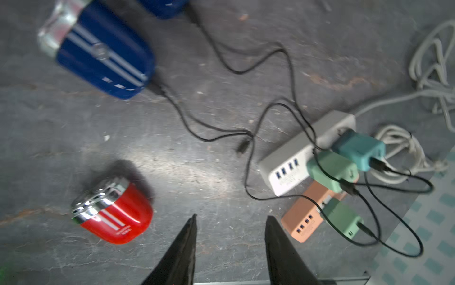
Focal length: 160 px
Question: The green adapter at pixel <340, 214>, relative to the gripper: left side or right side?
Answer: Right.

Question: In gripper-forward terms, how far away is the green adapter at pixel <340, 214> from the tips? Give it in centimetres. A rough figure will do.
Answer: Approximately 12 cm.

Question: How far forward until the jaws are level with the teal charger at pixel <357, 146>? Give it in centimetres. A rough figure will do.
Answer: Approximately 12 cm.

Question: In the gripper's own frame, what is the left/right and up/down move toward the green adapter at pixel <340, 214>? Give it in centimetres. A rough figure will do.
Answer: Right by 18 cm / down by 14 cm.

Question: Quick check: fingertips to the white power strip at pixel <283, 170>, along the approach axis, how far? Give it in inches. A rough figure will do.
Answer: Approximately 5 in.

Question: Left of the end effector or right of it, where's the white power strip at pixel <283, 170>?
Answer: Right.

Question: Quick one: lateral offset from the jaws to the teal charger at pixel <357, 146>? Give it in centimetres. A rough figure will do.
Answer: Right by 17 cm.

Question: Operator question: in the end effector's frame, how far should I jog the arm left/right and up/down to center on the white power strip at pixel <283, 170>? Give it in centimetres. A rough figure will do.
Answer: Right by 8 cm / down by 5 cm.

